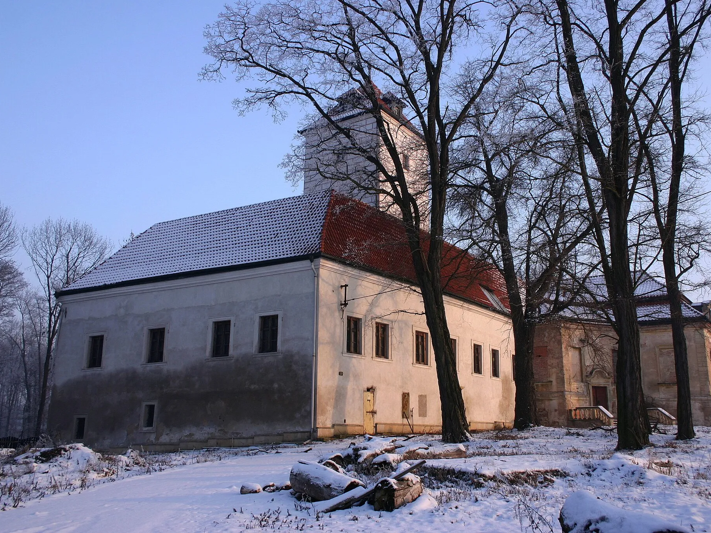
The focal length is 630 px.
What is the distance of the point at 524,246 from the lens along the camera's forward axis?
1917cm

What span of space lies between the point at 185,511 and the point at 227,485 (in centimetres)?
205

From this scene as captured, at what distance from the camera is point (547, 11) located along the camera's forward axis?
16194 mm

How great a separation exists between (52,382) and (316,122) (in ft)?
52.8

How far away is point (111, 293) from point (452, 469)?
20716mm

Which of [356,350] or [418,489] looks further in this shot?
[356,350]

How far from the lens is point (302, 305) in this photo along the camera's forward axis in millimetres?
21810

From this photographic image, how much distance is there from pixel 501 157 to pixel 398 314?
25.9 ft

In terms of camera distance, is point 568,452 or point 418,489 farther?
point 568,452

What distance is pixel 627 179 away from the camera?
15246mm

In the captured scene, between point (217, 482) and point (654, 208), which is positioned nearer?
point (217, 482)

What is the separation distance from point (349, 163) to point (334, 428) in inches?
585

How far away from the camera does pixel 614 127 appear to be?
14962mm

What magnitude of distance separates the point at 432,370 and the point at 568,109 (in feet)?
47.0

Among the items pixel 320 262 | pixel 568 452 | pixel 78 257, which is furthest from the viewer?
pixel 78 257

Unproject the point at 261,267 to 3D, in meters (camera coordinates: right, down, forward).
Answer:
(-3.44, 0.03, 23.08)

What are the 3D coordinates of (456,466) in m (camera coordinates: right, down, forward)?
(1.70, 3.35, 10.45)

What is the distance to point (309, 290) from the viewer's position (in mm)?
21835

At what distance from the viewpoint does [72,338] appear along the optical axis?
90.0 feet

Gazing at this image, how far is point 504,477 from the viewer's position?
9.81m

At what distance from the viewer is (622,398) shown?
13.8 meters

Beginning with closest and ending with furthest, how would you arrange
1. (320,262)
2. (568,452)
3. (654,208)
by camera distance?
1. (568,452)
2. (654,208)
3. (320,262)

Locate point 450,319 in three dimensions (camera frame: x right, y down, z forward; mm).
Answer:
(4300, 2411, 28280)
